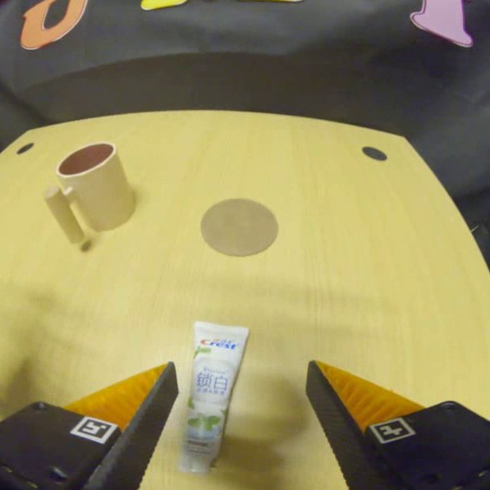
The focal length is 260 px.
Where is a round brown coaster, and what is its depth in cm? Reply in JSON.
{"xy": [239, 226], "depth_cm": 31.1}
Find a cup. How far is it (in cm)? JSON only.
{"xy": [93, 187], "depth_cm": 24.3}
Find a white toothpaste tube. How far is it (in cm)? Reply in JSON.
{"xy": [211, 394], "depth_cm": 16.8}
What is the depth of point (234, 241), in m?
0.297
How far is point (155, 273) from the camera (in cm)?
26.8
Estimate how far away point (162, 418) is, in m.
0.105
